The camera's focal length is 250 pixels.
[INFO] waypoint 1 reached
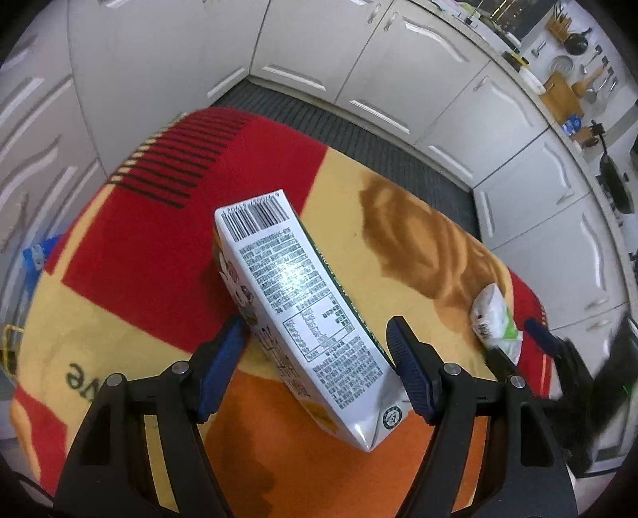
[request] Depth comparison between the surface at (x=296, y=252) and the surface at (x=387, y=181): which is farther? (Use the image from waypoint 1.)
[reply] surface at (x=387, y=181)
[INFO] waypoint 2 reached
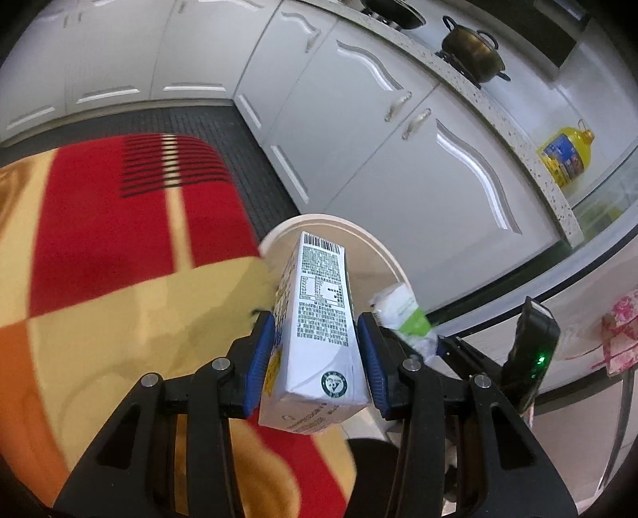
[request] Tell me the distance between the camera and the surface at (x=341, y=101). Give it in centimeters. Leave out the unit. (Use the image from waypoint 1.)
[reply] 100.4
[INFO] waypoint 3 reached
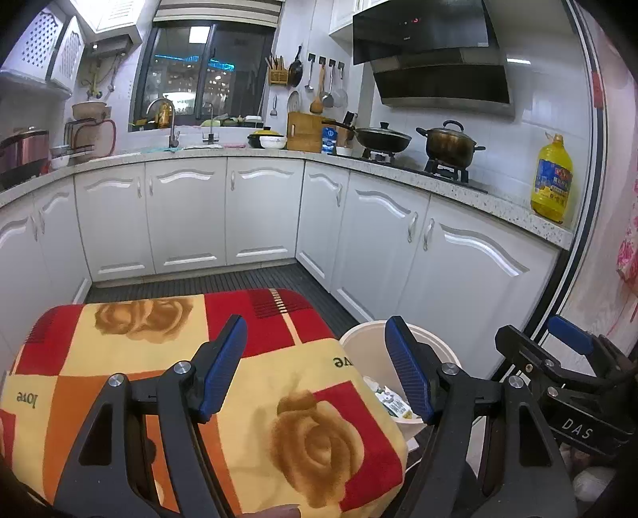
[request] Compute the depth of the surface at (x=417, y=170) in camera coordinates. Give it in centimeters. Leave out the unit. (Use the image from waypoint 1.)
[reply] 113.5
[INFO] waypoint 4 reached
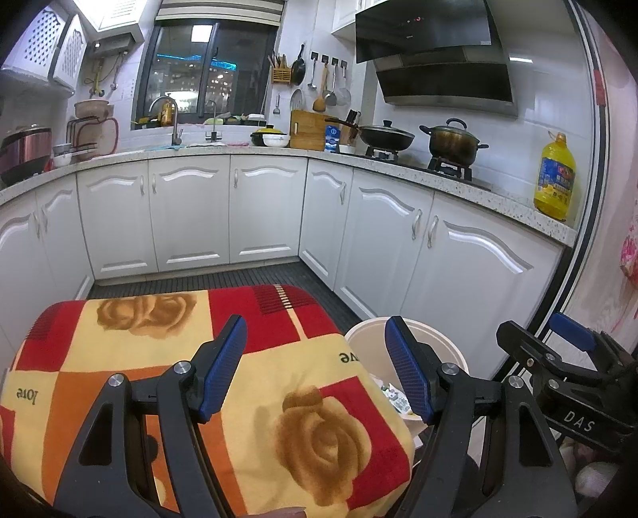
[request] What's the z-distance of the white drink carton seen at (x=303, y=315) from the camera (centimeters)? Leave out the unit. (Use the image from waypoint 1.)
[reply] 9.1
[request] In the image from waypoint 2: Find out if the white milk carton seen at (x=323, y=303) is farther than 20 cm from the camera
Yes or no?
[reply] no
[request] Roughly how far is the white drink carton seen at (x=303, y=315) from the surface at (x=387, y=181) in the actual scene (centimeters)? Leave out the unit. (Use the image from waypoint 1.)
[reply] 15.9
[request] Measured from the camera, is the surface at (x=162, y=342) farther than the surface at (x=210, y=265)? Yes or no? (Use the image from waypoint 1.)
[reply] no
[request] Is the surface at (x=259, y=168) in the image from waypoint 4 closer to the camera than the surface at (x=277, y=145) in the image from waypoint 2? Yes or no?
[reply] no
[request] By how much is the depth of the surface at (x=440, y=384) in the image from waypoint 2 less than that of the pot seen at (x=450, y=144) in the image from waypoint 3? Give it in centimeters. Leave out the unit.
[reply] 73.2
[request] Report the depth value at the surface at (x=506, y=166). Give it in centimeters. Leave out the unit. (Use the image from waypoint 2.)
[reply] 37.2
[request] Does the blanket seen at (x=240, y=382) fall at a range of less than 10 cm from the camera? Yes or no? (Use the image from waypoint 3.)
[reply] no
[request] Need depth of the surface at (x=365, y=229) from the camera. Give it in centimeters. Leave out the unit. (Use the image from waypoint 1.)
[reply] 17.4
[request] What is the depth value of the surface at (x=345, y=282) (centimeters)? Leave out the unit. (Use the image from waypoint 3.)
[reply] 120.6
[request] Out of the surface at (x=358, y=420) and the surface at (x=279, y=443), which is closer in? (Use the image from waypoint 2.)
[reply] surface at (x=279, y=443)
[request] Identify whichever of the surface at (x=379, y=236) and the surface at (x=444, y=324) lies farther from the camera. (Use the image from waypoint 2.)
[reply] surface at (x=379, y=236)
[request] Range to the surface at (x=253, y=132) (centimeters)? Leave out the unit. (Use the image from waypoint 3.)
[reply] 162.1
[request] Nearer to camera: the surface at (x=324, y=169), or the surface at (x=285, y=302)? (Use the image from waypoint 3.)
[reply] surface at (x=285, y=302)
